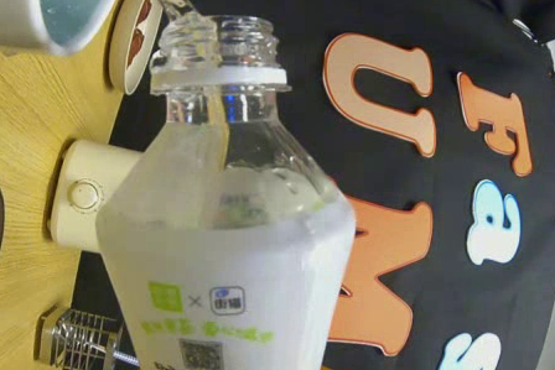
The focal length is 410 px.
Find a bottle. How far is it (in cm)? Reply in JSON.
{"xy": [228, 227], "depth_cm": 7.3}
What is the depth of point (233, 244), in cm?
7.1
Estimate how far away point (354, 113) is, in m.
0.798
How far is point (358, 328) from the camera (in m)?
0.732
